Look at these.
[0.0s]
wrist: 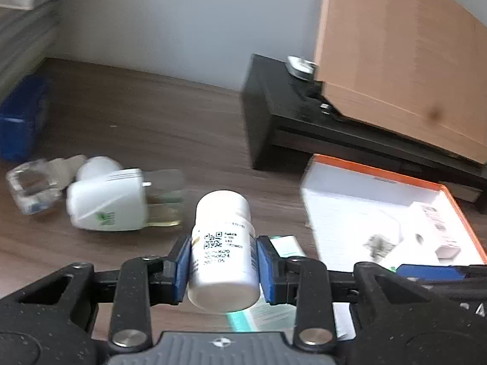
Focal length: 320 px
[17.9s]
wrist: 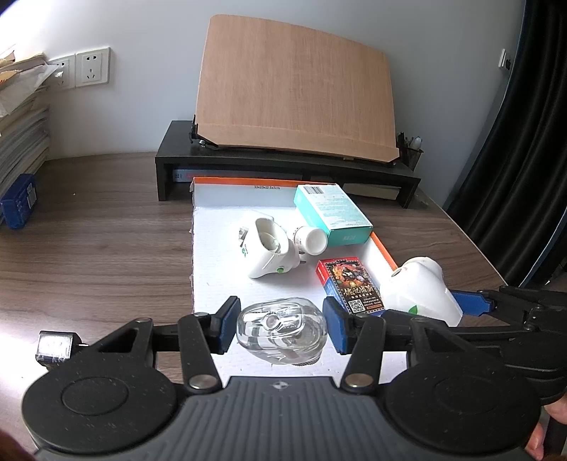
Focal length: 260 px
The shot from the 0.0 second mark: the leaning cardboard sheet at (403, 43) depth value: 37 centimeters
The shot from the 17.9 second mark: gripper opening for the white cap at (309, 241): 4 centimeters
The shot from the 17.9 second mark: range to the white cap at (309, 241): 30 centimeters
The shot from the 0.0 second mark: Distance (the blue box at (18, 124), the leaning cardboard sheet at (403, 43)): 49 centimeters
